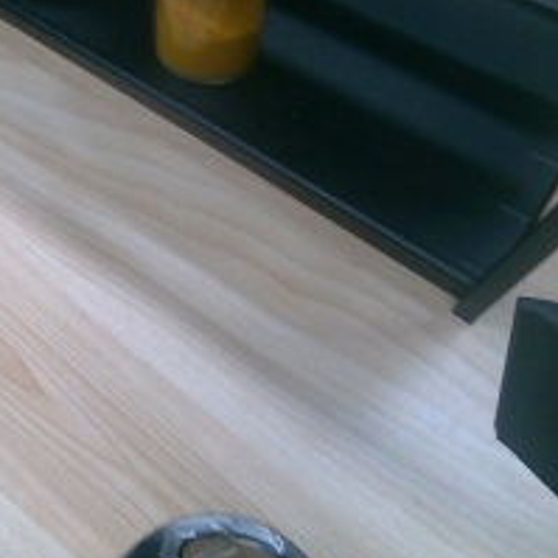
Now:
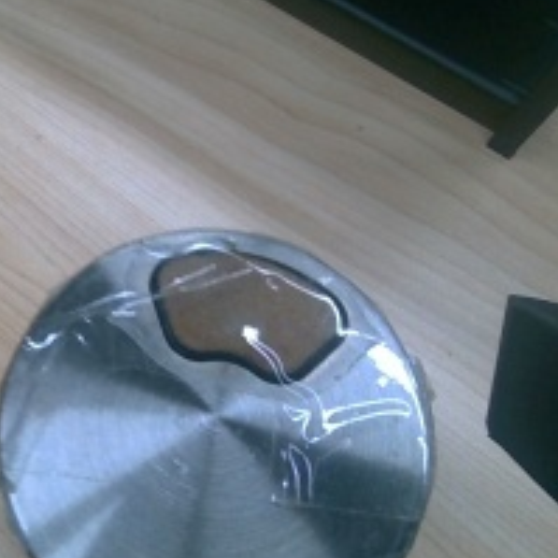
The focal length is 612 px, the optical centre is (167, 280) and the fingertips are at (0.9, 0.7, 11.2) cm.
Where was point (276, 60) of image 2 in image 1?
[275, 237]
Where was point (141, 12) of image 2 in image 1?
[164, 196]
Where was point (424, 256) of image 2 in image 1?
[398, 415]
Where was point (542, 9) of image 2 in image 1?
[496, 193]
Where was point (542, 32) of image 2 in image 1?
[493, 213]
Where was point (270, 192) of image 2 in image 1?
[271, 359]
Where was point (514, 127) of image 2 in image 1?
[477, 298]
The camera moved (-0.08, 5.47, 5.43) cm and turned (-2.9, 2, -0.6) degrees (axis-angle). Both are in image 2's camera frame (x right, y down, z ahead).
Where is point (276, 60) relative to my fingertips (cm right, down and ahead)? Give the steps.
Match in image 1: (275, 237)
Lens distortion: small
Corrected for the turn = (275, 237) rotated by (2.9, -2, 0.6) degrees = (254, 207)
Shift in y = 207 - 60 = 147 px
Pixels from centre = 207 - 280 = -73 px
Depth = (focal length * move down - pixels from centre * move ahead) / shift = (612 * 5.47 - (-73) * 5.43) / 147 = (3347.64 - (-396.39)) / 147 = 3744.03 / 147 = 25.5 cm
Right of the camera = (x - centre x) * depth / focal length = (276 - 167) * 25.5 / 612 = 4.5 cm
Down from the camera = (y - centre y) * depth / focal length = (60 - 280) * 25.5 / 612 = -9.2 cm
From the fingertips = (right, down, depth) - fingertips = (4.5, -9.2, 25.5) - (0.9, 0.7, 11.2) = (3.6, -9.9, 14.3) cm
Would the fingertips close on that exact spot? no
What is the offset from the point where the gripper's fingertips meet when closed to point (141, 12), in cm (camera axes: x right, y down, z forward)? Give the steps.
Match in image 1: (164, 196)
Lens distortion: small
Corrected for the turn = (164, 196) rotated by (2.9, -2, 0.6) degrees = (144, 164)
Shift in y = 164 - 12 = 152 px
Pixels from centre = 164 - 280 = -116 px
Depth = (focal length * move down - pixels from centre * move ahead) / shift = (612 * 5.47 - (-116) * 5.43) / 152 = (3347.64 - (-629.88)) / 152 = 3977.52 / 152 = 26.2 cm
Right of the camera = (x - centre x) * depth / focal length = (141 - 167) * 26.2 / 612 = -1.1 cm
Down from the camera = (y - centre y) * depth / focal length = (12 - 280) * 26.2 / 612 = -11.5 cm
From the fingertips = (right, down, depth) - fingertips = (-1.1, -11.5, 26.2) - (0.9, 0.7, 11.2) = (-2.0, -12.2, 15.0) cm
Would the fingertips close on that exact spot? no
